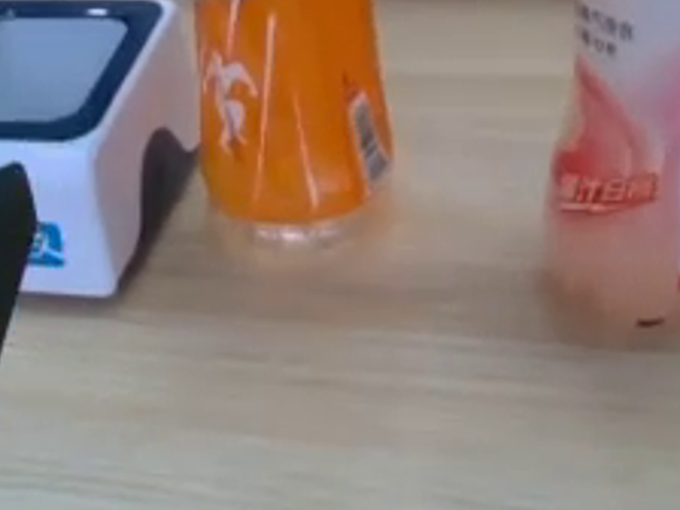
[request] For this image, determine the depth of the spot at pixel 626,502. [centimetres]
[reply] Roughly 27.8 cm from the viewpoint.
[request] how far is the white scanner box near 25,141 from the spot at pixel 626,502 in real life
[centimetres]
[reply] Estimated: 22.0 cm.
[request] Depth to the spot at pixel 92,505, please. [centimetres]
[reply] Somewhere near 29.3 cm.
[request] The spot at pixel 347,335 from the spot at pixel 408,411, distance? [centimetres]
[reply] It's about 4.0 cm.
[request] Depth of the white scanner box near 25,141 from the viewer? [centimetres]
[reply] I'd estimate 32.9 cm.
